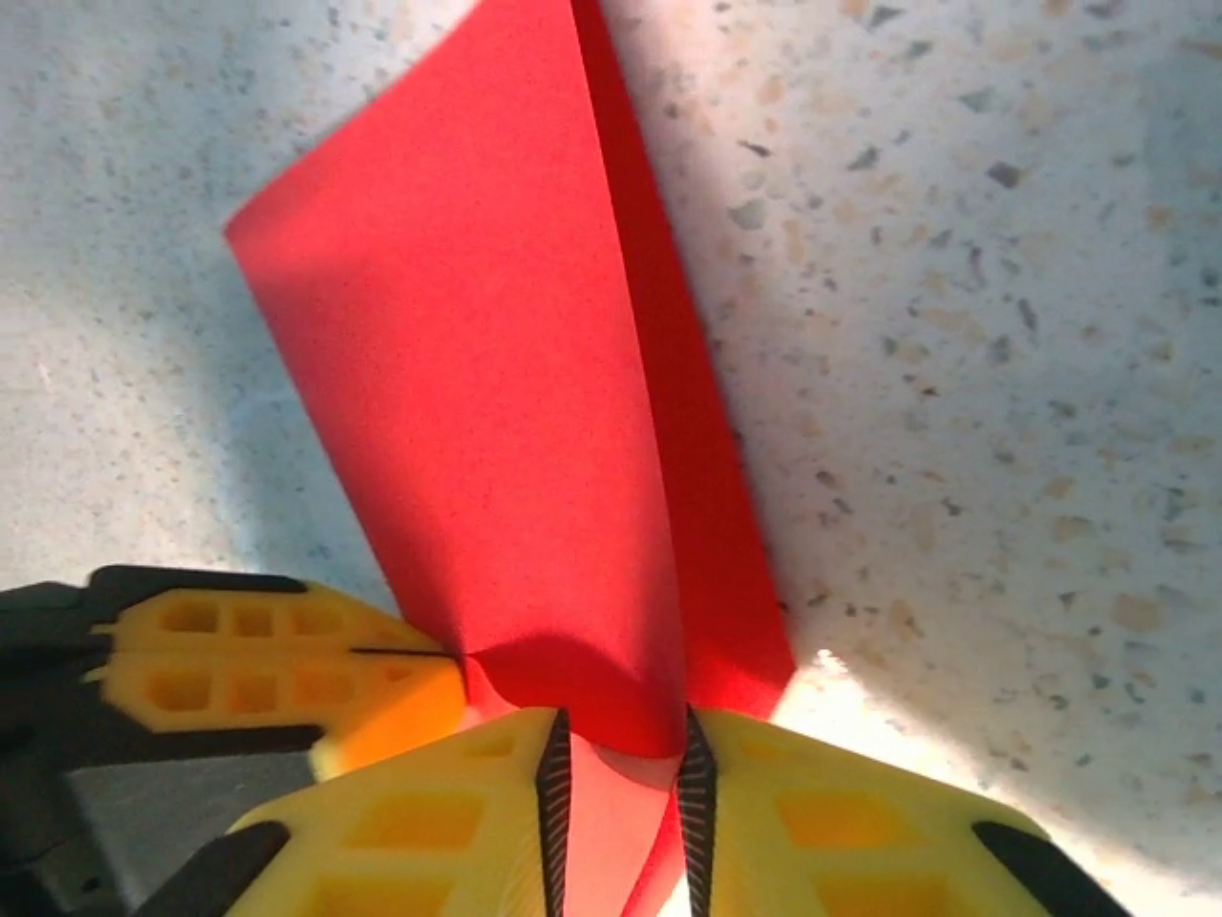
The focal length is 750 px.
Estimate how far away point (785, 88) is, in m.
0.08
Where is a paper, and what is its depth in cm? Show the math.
Position in the image: (464, 272)
Opposite edges: (400, 80), (615, 751)
Apparent size = √((615 − 400)² + (751 − 80)²) = 705 px
Actual size ≈ 11.5 cm
Depth = focal length × actual size / apparent size = 750 × 11.5 / 705 = 12.2 cm
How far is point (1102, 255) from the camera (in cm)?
6.8
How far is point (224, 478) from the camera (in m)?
0.21
